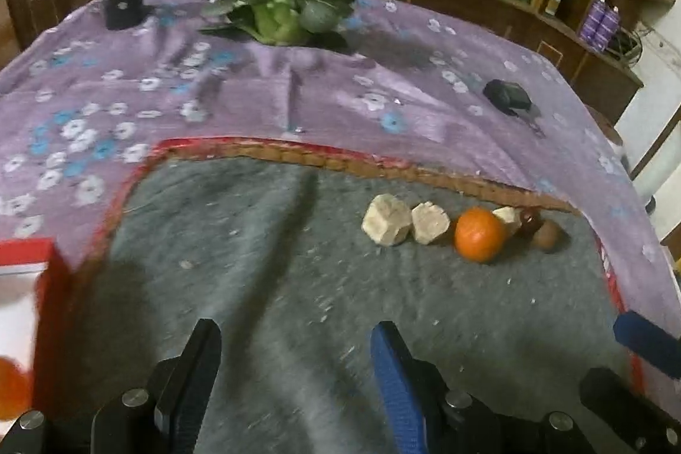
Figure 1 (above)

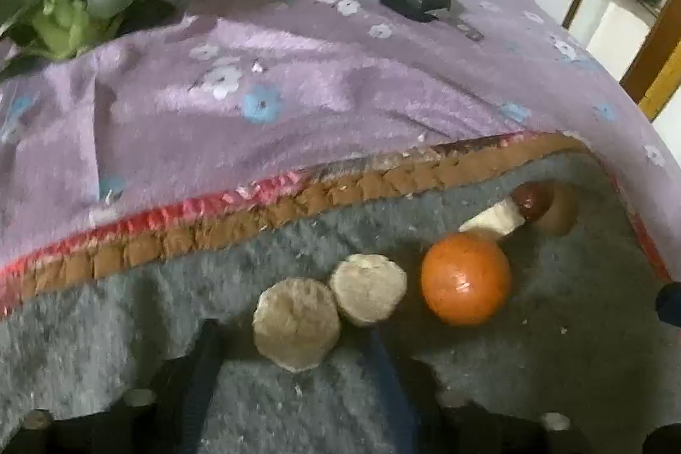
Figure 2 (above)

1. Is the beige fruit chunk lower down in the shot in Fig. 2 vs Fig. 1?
yes
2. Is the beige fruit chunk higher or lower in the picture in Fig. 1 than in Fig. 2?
higher
